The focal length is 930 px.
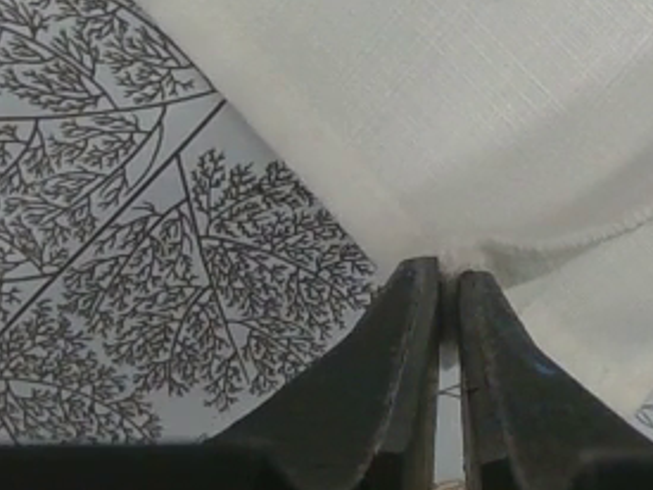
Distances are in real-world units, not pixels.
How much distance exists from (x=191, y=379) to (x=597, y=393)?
89mm

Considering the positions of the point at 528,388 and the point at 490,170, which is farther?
the point at 490,170

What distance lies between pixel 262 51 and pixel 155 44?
0.063 ft

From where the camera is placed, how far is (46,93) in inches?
6.97

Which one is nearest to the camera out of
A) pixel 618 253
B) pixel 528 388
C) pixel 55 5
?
pixel 528 388

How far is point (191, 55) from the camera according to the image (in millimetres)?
173

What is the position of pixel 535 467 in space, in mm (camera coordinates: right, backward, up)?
(16, -72, -17)

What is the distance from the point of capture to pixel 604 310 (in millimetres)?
200

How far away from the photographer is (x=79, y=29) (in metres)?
0.17

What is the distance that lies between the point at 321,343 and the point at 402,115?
53 mm

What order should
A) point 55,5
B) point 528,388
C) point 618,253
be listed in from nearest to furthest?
1. point 528,388
2. point 55,5
3. point 618,253

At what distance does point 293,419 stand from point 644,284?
0.13 m

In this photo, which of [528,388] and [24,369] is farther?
[24,369]

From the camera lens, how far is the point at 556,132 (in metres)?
0.18

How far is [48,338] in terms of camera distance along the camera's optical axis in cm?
19.8

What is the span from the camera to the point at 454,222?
18.7 centimetres

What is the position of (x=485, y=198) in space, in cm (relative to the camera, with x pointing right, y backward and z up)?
(3.2, -18.5, 0.9)

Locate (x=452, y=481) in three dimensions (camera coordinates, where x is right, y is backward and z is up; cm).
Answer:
(2.9, -21.6, -5.4)

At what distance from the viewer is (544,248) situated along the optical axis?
0.630 feet

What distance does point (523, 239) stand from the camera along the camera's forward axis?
190 mm

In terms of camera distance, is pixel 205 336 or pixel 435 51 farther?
pixel 205 336

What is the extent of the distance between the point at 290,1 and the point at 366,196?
0.133 feet

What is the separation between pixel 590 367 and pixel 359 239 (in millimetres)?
62
